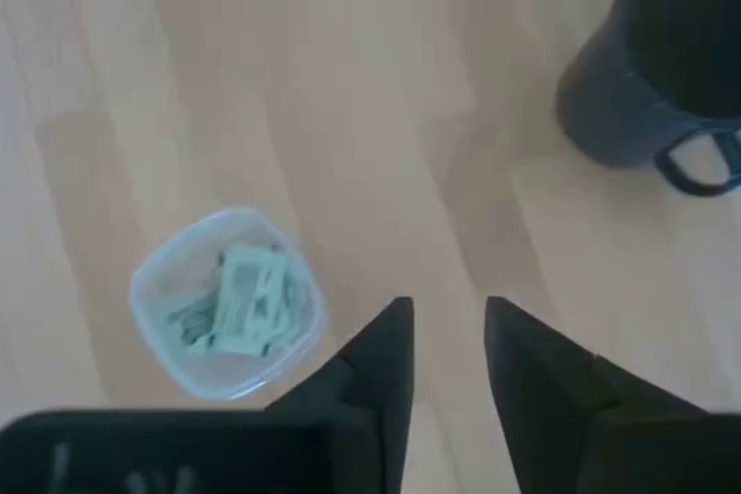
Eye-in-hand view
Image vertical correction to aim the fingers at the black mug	up
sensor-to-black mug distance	294 mm
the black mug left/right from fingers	right by 174 mm
